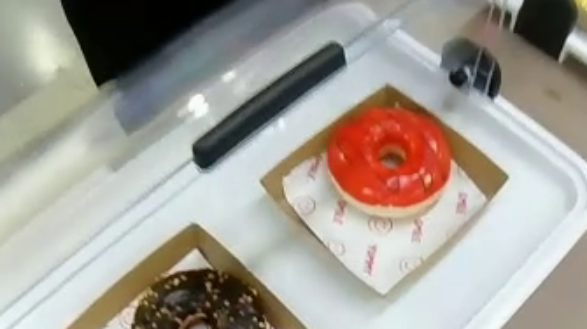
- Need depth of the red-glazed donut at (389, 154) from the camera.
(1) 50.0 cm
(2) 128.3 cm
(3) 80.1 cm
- 1
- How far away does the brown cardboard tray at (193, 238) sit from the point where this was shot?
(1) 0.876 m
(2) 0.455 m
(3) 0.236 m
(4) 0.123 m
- 2
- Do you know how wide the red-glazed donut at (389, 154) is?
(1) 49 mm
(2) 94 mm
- 2
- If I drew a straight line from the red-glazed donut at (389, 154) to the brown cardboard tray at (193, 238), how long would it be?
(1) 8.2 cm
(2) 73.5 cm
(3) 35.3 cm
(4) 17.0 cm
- 4
